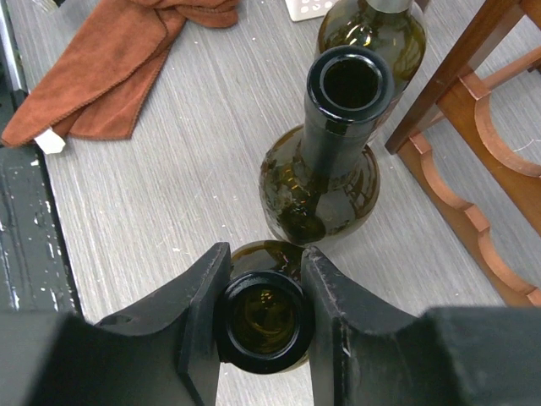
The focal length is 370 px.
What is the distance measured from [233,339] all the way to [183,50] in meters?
0.444

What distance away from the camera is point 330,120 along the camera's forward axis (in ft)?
0.394

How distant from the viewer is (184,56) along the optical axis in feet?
1.504

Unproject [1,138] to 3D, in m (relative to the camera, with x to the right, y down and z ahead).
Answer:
(-0.305, -0.073, 0.412)

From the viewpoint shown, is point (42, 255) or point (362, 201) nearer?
point (362, 201)

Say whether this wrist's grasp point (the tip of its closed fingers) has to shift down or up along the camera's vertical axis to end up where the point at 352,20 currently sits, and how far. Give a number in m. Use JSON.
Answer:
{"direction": "up", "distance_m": 0.132}

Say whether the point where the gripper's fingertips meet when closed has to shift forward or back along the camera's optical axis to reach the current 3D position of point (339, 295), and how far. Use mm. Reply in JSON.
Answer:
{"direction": "back", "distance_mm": 59}

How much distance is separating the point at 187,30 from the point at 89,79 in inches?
5.32

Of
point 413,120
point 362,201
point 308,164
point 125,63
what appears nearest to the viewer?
point 308,164

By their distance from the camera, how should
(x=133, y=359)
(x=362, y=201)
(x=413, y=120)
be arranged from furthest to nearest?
(x=413, y=120) → (x=362, y=201) → (x=133, y=359)

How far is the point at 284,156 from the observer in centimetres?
20.6

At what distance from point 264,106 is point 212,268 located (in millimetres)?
354

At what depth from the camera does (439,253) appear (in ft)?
1.285

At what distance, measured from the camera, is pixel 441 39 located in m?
0.454

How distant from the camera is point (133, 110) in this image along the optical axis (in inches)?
16.99

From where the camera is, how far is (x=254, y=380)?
36.7cm

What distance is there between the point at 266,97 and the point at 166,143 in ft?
0.429

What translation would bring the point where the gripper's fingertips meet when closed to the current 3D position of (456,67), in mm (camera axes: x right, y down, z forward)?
(138, -118, 115)

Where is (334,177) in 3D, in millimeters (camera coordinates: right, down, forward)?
(30, -12, 173)

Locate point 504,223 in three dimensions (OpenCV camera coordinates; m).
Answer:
(0.257, 0.023, 0.397)

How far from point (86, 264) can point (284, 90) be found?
303 mm

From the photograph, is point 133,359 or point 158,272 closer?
point 133,359

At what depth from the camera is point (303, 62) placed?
0.452m

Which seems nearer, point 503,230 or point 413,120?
point 413,120

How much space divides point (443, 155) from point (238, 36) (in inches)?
11.34

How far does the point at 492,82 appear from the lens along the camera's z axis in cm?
39.2

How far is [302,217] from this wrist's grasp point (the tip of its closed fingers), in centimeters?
6.3
